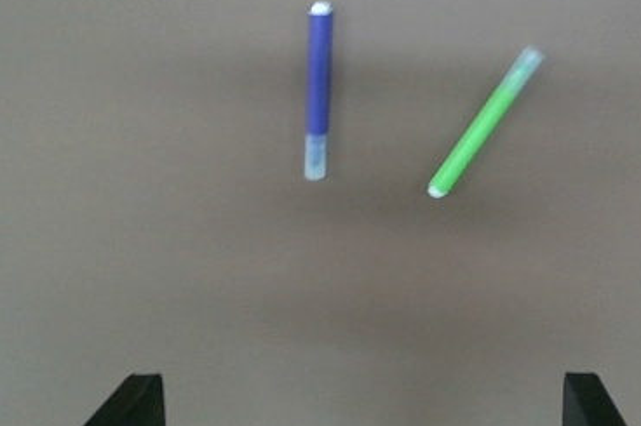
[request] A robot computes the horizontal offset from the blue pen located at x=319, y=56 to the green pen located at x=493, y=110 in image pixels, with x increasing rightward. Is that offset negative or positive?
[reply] positive
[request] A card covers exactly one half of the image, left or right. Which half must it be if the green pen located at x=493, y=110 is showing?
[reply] left
